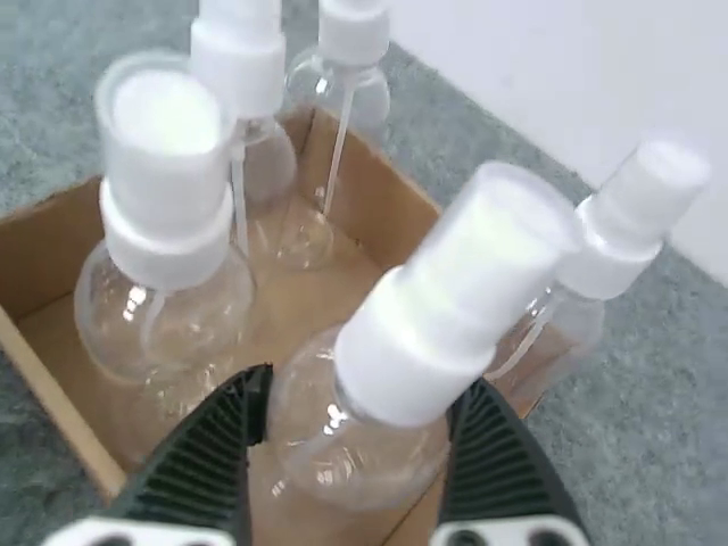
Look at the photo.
Of the box and the white cap at (628, 218), which lies nearer to the camera?
Answer:
The white cap
The white cap at (628, 218): how long?
Answer:
4.3cm
I'd like to know the width of the white cap at (628, 218).
Answer:
1.9cm
